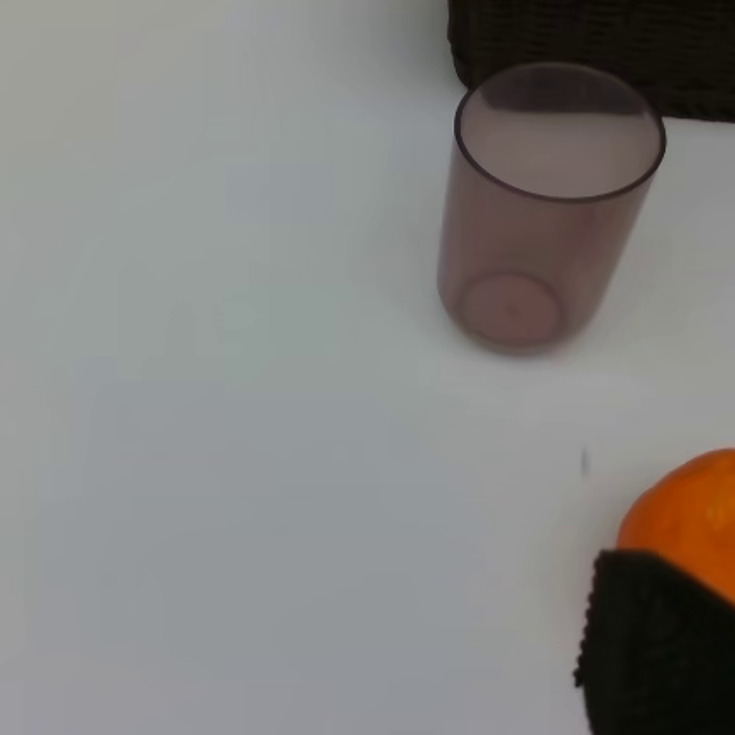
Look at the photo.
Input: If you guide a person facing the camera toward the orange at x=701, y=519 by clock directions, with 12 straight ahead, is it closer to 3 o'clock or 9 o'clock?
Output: 9 o'clock.
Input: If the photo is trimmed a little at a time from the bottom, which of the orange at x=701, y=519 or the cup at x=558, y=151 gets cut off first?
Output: The orange.
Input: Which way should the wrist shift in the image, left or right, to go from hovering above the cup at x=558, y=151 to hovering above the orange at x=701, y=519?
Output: Right.
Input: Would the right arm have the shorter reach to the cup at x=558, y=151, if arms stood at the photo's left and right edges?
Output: Yes.
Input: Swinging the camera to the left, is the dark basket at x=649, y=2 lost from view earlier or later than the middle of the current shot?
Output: Earlier.
